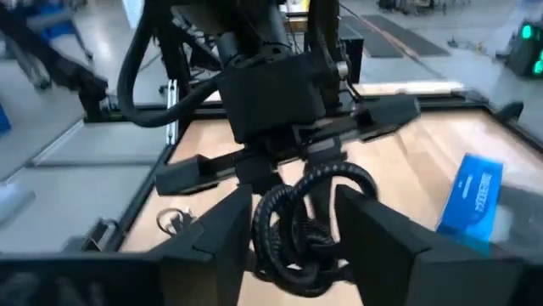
how far to strafe and how far to raise or lower to aim at the black coil at [285, 239]
No need to be exact.
left: 5 mm, down: 12 mm
What lateral offset do the fingertips have to make up to be aligned with the blue box at [467, 223]? No need to be exact.
right: 219 mm
Checking: how far is the blue box at [467, 223] from my camera right now? No need to be exact.
around 322 mm
Estimate how far from the lens the black coil at [285, 239] is. No need to be exact.
around 105 mm
